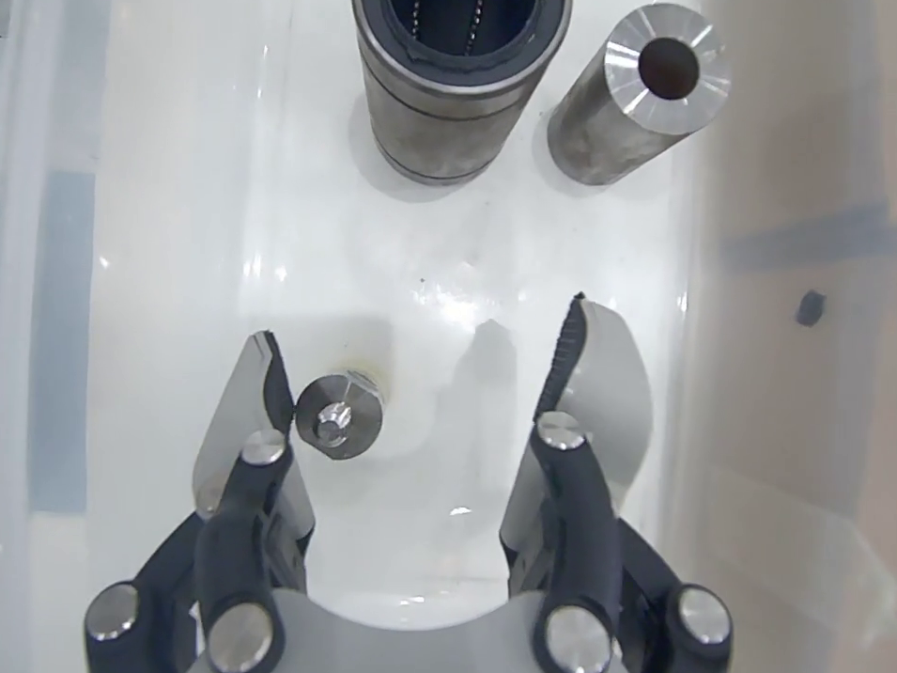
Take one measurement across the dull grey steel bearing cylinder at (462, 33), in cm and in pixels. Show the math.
True span ≈ 4.9 cm
Edge pixels: (359, 49), (569, 17)
Apparent span = √((569 − 359)² + (49 − 17)²) = 212 px
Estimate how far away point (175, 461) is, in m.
0.148
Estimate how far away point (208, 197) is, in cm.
15.6
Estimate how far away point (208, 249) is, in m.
0.158
